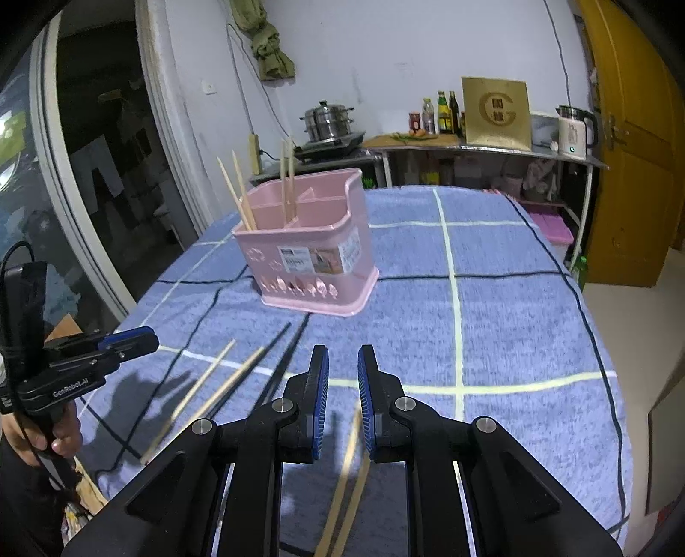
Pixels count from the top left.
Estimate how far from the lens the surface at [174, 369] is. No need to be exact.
The depth is 28 centimetres.
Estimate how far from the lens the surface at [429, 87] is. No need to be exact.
The depth is 110 centimetres.
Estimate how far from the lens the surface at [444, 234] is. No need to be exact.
The depth is 39 centimetres.
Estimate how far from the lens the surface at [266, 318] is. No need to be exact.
The depth is 32 centimetres.
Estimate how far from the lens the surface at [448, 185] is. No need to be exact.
The depth is 132 centimetres.
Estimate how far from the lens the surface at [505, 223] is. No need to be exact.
The depth is 38 centimetres.
